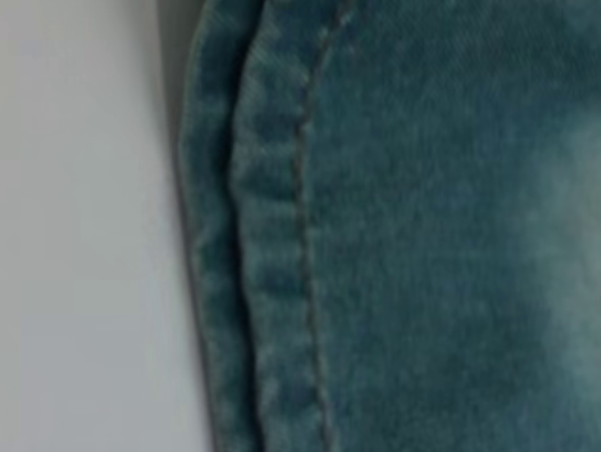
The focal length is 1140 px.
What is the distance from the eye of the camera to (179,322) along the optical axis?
18.5 cm

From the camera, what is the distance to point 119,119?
18.4 centimetres

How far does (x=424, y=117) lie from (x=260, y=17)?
0.047 m

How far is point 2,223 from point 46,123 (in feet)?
0.059

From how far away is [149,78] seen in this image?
18.9cm

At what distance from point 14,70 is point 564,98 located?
122mm

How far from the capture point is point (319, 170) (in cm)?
20.3

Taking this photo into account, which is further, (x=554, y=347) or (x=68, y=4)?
(x=554, y=347)

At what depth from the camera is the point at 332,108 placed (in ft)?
0.661

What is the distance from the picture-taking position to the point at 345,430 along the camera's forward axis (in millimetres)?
201

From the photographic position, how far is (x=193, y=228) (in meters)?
0.189

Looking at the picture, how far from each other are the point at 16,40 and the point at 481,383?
0.370ft

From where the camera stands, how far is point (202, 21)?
0.185 meters

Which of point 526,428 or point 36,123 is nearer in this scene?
point 36,123

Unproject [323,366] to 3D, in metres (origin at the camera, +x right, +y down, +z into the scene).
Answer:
(0.004, 0.025, 0.200)

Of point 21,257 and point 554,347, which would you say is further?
point 554,347

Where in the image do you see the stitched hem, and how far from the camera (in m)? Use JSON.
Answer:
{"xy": [292, 364], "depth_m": 0.196}

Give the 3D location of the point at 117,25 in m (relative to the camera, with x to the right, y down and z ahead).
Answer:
(-0.030, -0.033, 0.187)
